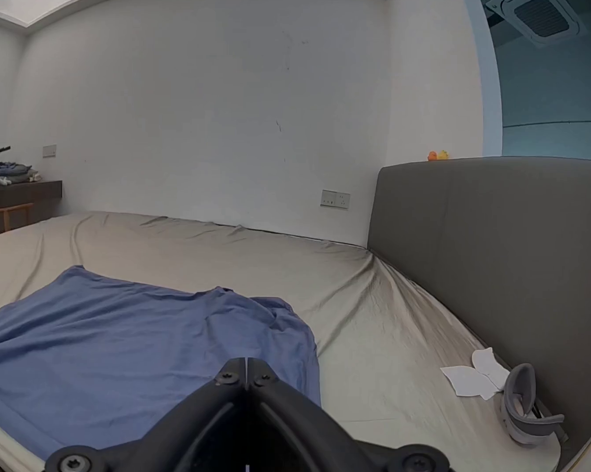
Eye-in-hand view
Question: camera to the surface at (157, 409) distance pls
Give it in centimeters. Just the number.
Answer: 24

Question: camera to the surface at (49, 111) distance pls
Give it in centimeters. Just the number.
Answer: 116

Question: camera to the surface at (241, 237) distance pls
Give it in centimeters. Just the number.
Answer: 126

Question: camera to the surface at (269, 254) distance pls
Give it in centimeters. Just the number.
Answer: 105

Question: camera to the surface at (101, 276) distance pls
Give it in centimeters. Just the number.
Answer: 55

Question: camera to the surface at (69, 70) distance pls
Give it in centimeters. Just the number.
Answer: 111

